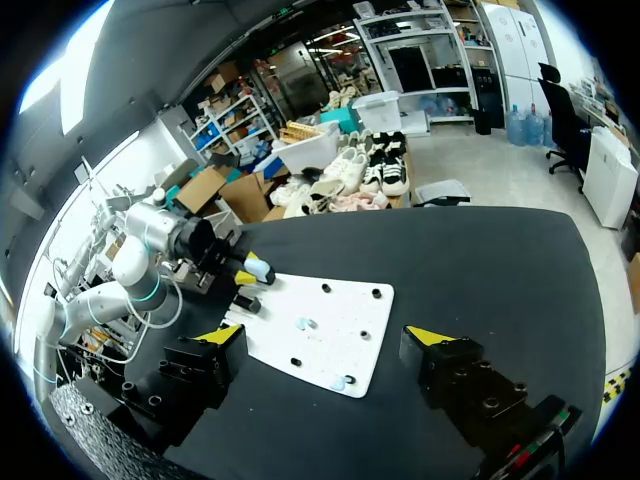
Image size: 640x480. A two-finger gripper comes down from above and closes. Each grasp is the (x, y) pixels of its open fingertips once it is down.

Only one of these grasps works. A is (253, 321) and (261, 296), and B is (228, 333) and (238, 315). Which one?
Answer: A

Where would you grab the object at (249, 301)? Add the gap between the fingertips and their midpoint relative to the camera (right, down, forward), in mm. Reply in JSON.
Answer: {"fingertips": [[236, 307], [268, 304]], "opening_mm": 79, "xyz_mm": [-131, 99, 356]}

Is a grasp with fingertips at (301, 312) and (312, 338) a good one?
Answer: Yes

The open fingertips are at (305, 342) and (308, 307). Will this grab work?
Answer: Yes

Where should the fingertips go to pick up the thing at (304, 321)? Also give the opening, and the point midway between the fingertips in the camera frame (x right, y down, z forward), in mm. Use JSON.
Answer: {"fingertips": [[306, 335], [308, 313]], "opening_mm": 35, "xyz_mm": [-24, 106, 292]}

